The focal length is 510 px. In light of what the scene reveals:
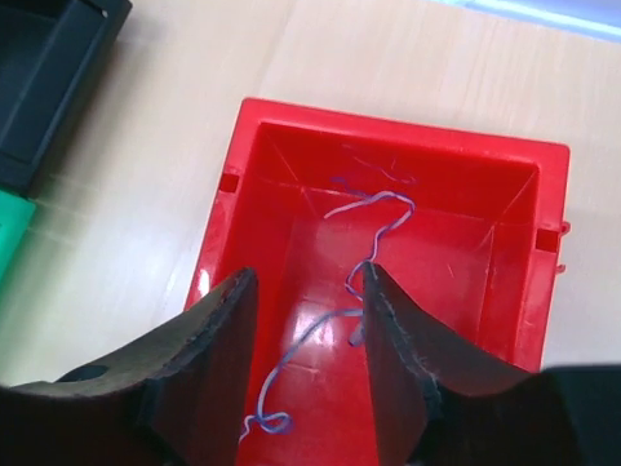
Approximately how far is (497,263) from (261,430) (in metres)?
0.13

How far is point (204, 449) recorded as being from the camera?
88 millimetres

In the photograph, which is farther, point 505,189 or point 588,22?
point 588,22

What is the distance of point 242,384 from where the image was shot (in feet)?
0.40

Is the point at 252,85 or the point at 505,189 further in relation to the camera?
the point at 252,85

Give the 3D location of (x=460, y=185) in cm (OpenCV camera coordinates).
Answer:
(6.1, -2.0, 20.6)

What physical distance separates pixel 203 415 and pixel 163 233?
19.8 centimetres

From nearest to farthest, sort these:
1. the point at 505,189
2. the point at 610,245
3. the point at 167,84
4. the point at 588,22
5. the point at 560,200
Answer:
the point at 560,200, the point at 505,189, the point at 610,245, the point at 588,22, the point at 167,84

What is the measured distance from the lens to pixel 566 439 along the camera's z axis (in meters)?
0.03

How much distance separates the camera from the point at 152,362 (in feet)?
0.27

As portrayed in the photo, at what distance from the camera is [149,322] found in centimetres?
26.4

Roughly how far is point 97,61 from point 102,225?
0.09 metres

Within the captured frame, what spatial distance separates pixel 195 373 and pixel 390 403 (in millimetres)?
33

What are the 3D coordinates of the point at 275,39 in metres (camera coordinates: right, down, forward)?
(-0.020, -0.110, 0.287)

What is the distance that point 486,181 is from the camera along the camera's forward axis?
0.641 feet

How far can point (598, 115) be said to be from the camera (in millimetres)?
244

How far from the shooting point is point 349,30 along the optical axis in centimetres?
27.9

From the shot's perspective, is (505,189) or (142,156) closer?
(505,189)

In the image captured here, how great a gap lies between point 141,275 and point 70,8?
14.3cm

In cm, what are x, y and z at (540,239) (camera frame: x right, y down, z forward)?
(7.7, 0.2, 16.8)

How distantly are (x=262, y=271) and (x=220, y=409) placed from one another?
0.429 ft

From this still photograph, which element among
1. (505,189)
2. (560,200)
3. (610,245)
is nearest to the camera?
(560,200)

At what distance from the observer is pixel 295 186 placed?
0.25 meters
